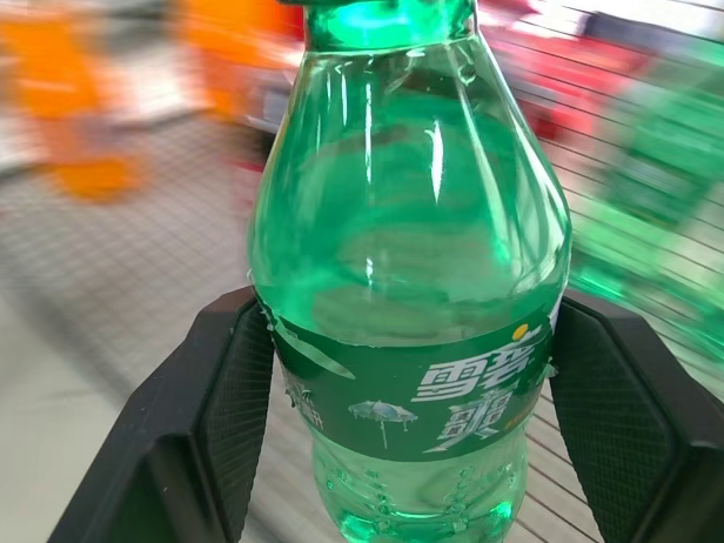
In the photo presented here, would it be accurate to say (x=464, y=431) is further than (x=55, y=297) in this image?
No

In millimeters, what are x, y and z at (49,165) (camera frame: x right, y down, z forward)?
(-197, -67, 290)

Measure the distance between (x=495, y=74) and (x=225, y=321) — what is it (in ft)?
0.20

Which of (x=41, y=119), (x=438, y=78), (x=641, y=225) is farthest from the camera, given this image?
(x=41, y=119)

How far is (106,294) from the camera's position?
0.883ft

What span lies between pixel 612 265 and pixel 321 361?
0.752 ft

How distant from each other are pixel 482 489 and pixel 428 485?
0.01 metres

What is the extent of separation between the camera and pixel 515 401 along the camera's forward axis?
3.17 inches

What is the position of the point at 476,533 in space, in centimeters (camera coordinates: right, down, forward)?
(2.6, 6.0, 10.6)

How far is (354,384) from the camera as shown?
7.3cm

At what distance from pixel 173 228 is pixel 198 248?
30mm

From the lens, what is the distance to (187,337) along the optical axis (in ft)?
0.24

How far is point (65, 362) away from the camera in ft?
0.76

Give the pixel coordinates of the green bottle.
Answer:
[407, 286]

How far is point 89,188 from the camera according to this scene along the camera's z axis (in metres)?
0.31

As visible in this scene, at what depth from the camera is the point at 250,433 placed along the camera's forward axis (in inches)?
3.01

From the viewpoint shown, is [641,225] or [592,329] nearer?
[592,329]

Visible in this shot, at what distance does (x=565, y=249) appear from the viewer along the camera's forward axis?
2.94 inches
